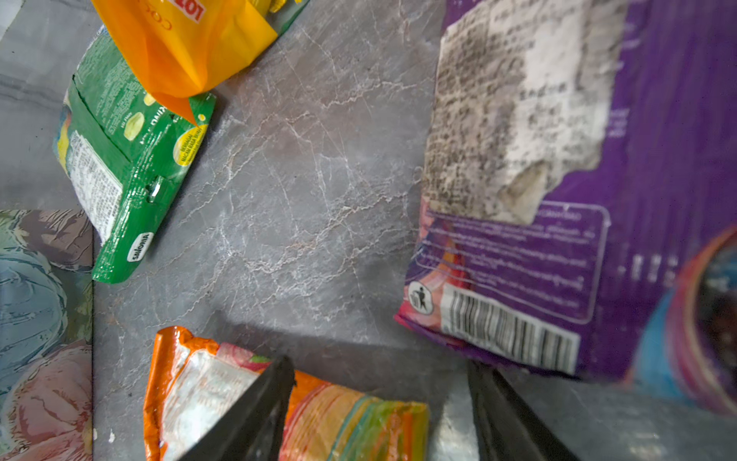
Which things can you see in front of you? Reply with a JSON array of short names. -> ["purple packet", "green packet", "yellow-orange packet", "orange packet with a pale panel", "grey marble-patterned surface", "black gripper fingers"]
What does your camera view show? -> Several colourful packets lie on a grey marble-patterned surface, with the dark tips of a gripper at the bottom of the view.
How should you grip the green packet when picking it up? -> Gently, pinching it by an edge
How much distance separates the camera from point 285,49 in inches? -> That's 5.7 in.
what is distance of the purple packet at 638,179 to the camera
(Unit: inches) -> The depth is 2.0 in.
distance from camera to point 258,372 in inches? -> Depth: 4.6 in.
